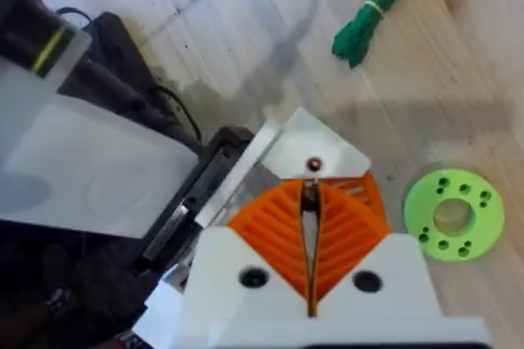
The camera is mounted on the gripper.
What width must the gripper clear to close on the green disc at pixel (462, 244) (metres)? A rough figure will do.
Roughly 0.09 m.
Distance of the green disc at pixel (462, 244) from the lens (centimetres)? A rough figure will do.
37 cm or so.
